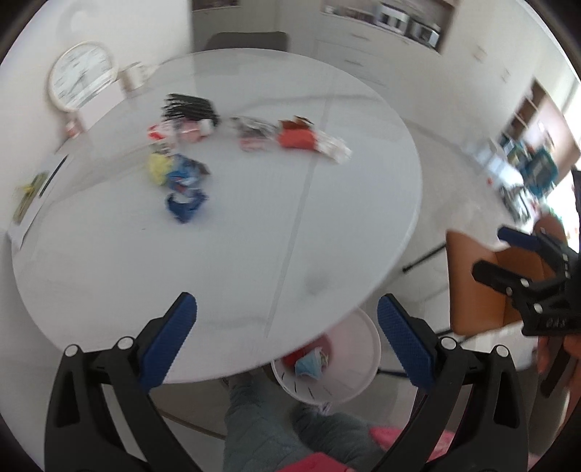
What is the distance between the camera and the spot at (110, 169)? A rough figure will do. Use a full sentence.
Answer:
The photo places the spot at (110, 169) at a depth of 34 centimetres.
Camera-to-bin range? A rough figure will do. Use a full sentence.
Answer:
Along the camera's viewing axis, the bin is 51 centimetres out.
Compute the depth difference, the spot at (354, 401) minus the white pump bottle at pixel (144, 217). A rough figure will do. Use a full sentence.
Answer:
I can't spot any white pump bottle.
